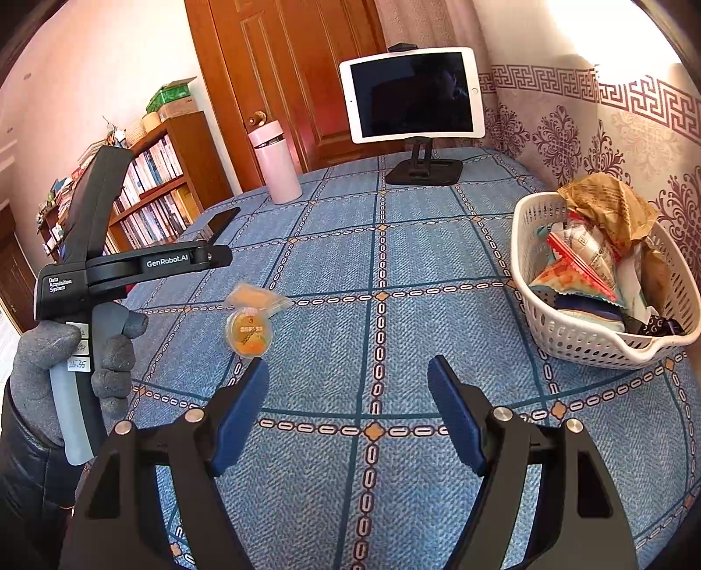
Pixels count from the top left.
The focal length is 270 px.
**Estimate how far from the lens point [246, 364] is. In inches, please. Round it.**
9

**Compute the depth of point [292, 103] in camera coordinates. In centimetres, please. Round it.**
87

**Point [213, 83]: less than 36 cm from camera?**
no

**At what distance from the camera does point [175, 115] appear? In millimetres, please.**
749

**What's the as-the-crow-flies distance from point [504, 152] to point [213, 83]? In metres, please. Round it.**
1.15

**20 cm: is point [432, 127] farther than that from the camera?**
yes

